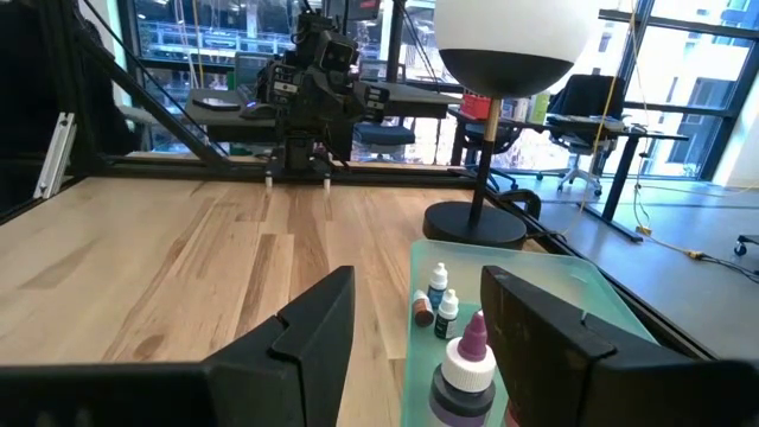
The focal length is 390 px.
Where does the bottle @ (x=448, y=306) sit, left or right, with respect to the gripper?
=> Right
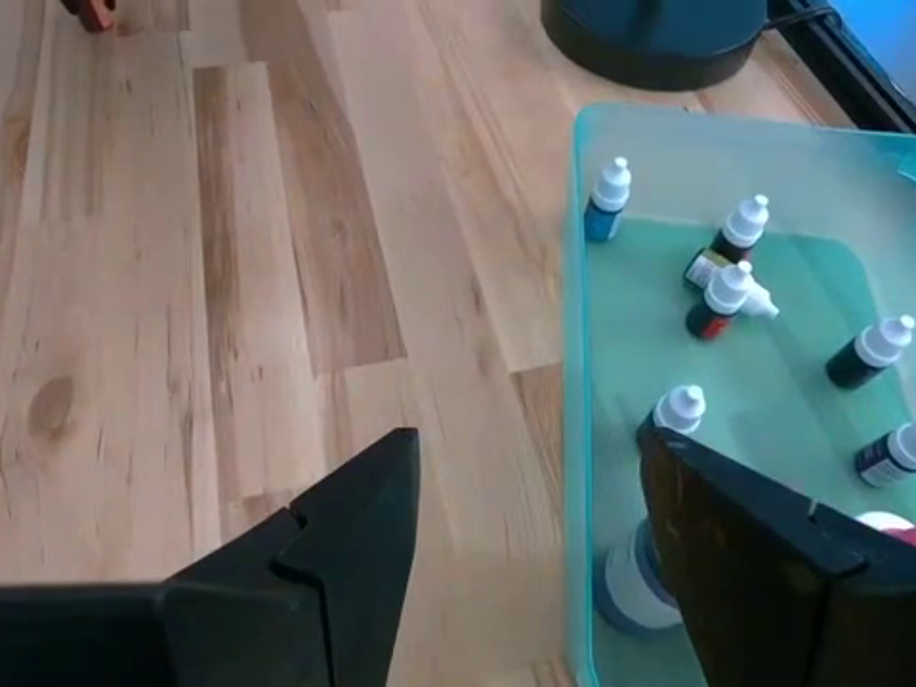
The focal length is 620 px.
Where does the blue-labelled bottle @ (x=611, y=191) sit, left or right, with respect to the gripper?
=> Right
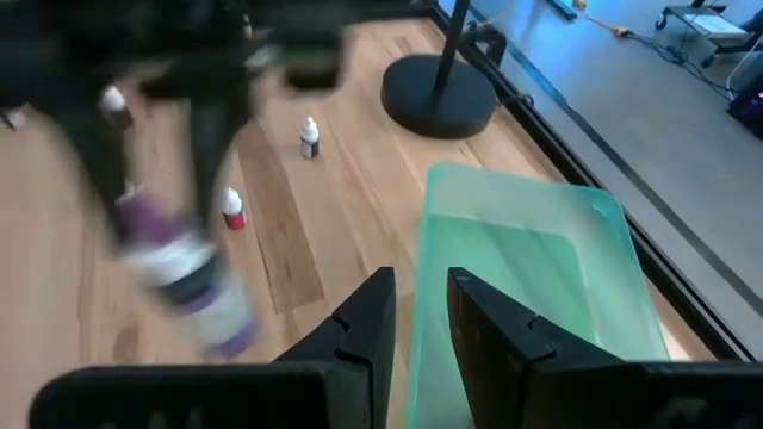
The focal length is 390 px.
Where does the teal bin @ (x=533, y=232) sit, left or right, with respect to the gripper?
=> Right
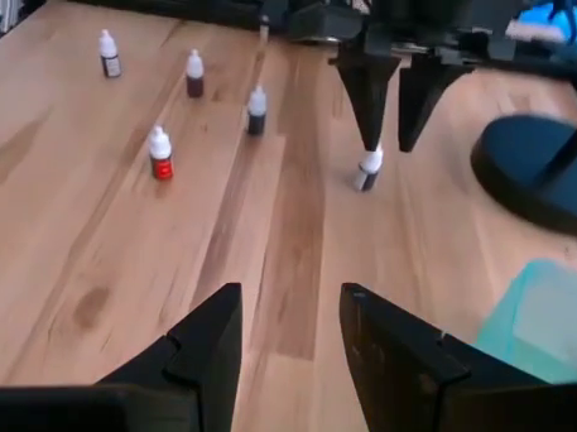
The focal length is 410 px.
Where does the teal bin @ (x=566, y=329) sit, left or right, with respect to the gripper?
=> Right
